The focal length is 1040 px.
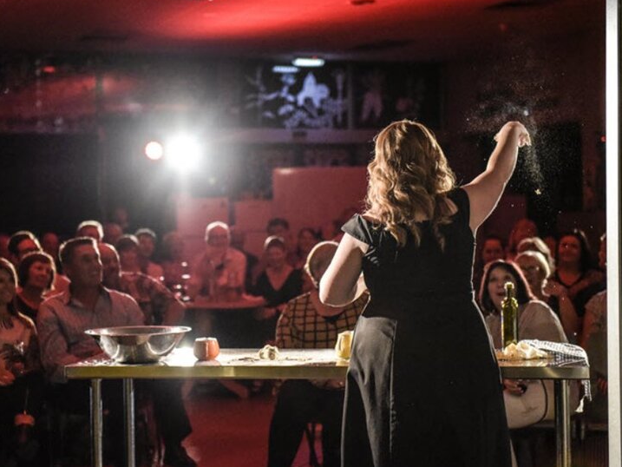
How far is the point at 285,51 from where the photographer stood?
11.5 m

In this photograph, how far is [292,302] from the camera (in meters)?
5.49

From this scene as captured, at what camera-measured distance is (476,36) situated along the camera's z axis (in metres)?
9.93

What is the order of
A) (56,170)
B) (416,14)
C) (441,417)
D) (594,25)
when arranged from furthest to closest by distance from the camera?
(56,170)
(416,14)
(594,25)
(441,417)

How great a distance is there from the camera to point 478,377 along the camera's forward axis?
3.55m

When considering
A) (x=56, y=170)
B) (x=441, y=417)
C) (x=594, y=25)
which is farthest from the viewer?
(x=56, y=170)

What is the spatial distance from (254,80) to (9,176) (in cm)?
300

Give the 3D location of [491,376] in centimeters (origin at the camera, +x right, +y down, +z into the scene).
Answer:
(62, 49, 358)

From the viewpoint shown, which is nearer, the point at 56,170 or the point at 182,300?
the point at 182,300

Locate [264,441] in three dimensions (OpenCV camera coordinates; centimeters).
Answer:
(-31, 139, 696)

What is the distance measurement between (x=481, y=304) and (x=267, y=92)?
7.24 meters

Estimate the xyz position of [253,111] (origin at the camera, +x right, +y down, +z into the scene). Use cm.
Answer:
(-67, -144, 1226)

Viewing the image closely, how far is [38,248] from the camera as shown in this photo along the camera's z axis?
7733mm

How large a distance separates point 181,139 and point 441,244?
895 cm

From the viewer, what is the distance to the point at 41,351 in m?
5.56

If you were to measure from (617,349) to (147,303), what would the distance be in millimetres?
4027

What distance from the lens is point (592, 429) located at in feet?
15.8

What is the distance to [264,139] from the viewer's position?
12.3 metres

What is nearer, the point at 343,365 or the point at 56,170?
the point at 343,365

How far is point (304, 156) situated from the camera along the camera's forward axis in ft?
40.6

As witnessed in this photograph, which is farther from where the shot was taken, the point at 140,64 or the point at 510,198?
the point at 140,64

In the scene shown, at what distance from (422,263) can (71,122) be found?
8.77m

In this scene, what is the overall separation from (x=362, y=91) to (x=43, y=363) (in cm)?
755
